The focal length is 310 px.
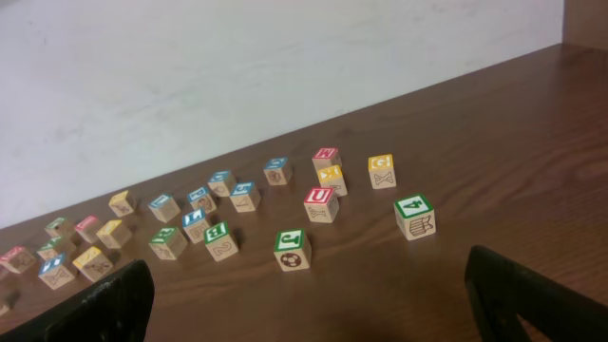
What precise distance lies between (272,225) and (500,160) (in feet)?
0.95

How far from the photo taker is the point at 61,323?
0.205 feet

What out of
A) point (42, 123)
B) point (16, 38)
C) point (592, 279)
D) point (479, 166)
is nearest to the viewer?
point (592, 279)

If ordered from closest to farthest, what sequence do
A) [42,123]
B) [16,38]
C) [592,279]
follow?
[592,279] → [16,38] → [42,123]

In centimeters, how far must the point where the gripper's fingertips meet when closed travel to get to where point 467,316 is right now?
20.3

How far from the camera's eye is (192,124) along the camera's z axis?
1.967 feet

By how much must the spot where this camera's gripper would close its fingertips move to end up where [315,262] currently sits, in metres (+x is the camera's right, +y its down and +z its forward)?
(0.016, 0.063, 0.228)

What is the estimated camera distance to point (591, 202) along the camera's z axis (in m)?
0.28

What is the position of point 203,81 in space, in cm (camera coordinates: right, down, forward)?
(-17.8, -16.1, 56.3)

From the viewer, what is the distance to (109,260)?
438 mm

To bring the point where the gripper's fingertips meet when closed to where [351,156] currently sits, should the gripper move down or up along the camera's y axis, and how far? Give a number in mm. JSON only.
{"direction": "up", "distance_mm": 55}

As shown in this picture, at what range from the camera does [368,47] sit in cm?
56.5

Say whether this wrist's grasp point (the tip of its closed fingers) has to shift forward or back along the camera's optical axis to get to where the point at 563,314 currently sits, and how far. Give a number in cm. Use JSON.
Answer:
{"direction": "back", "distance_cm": 3.5}

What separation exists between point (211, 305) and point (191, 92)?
0.40 metres

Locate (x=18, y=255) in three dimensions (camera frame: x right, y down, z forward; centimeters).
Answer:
(-44.2, 13.4, 47.8)

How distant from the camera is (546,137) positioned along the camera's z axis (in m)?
0.38

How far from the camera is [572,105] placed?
415 millimetres

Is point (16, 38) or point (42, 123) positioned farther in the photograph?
point (42, 123)

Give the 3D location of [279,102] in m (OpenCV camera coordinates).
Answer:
(-0.041, -0.130, 0.597)

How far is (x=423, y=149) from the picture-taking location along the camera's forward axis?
17.07 inches

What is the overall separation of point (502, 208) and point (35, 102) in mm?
742

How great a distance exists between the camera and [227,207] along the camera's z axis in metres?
0.46

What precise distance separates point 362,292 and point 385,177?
153 millimetres

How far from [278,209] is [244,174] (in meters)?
0.14

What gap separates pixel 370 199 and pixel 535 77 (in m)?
0.39

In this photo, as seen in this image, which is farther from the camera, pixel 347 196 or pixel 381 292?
pixel 347 196

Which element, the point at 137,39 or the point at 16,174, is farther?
the point at 16,174
